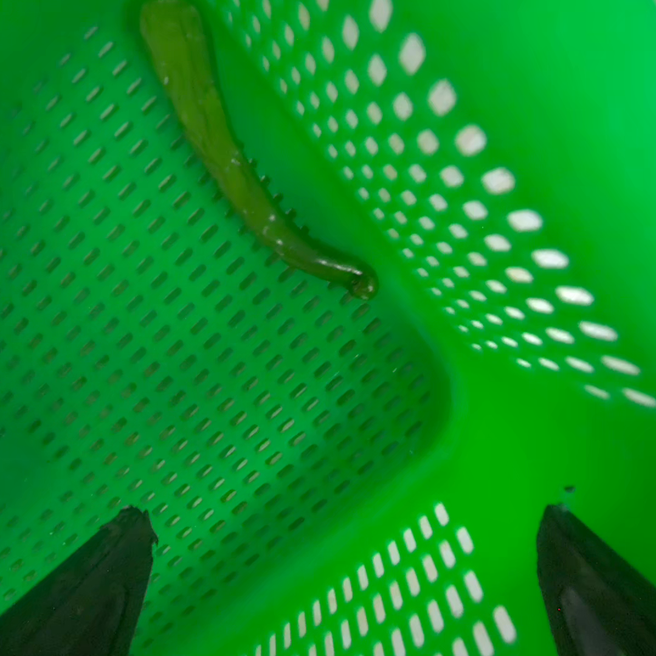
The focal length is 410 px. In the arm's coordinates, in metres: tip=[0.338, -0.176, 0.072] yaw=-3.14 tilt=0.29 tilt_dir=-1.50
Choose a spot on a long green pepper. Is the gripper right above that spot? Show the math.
Long green pepper: at (210, 124)
Where the gripper would land: (338, 417)
Offset right in the image ≈ -0.039 m
Offset up in the image ≈ 0.094 m
Image right, in the arm's axes = (cos(yaw), sin(yaw)) = (cos(-3.14), sin(-3.14)) = (-1.000, -0.002)
Image up, in the arm's axes = (-sin(yaw), cos(yaw)) = (0.002, -1.000)
Move = offset right · image right + offset up · image up = -0.039 · (-1.000, -0.002) + 0.094 · (0.002, -1.000) = (0.039, -0.094) m
New position = tip + move = (0.338, -0.176) + (0.039, -0.094) = (0.377, -0.270) m
Length of the move = √(0.039² + (-0.094)²) = 0.102 m
Lined up (within 0.02 m)? 0.102 ≥ 0.02, so no
